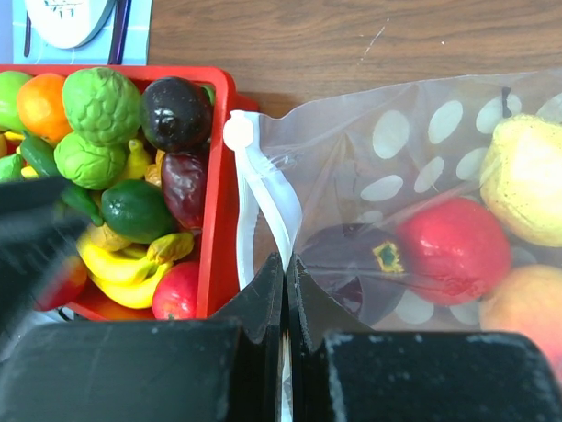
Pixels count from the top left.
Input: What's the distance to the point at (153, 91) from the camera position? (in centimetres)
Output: 30.1
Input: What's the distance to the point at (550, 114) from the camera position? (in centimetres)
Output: 25.7
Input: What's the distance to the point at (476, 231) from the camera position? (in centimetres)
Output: 24.3
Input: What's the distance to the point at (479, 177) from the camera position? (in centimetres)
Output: 26.6
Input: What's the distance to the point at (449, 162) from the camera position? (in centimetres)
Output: 28.6
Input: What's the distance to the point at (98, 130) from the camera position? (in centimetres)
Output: 34.1
